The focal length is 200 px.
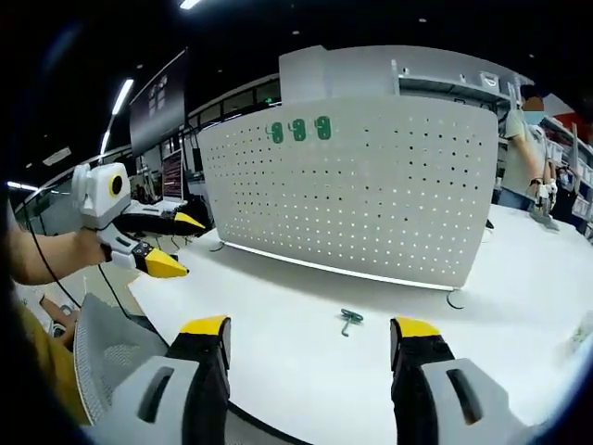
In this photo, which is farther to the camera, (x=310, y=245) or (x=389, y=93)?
(x=389, y=93)

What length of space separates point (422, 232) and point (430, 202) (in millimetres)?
60

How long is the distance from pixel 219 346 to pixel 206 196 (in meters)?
2.710

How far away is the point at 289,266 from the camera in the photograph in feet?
1.591

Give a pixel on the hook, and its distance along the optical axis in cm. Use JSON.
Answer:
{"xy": [348, 321], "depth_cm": 31.0}

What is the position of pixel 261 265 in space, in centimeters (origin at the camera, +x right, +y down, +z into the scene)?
(-12.0, 9.7, 49.8)

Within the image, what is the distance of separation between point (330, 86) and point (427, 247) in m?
2.905

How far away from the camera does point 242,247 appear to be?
1.921 feet

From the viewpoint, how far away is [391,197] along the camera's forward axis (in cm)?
32.4

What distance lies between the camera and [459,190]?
0.258 m

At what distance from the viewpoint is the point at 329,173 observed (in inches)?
14.10

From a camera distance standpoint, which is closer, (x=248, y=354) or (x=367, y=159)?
(x=248, y=354)

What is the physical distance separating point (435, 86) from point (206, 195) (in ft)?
10.664

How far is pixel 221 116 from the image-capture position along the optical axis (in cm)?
390.5

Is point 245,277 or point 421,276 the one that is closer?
point 421,276

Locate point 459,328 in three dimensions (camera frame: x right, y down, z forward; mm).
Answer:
(277, 183, 243)

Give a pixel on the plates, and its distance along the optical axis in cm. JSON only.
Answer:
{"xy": [298, 130], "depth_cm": 34.3}

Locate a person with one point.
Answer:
(523, 139)

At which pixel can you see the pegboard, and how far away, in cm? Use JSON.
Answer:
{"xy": [371, 195], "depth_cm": 34.0}

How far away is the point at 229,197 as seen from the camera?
511 millimetres

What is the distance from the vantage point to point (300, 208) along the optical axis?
42.1 cm
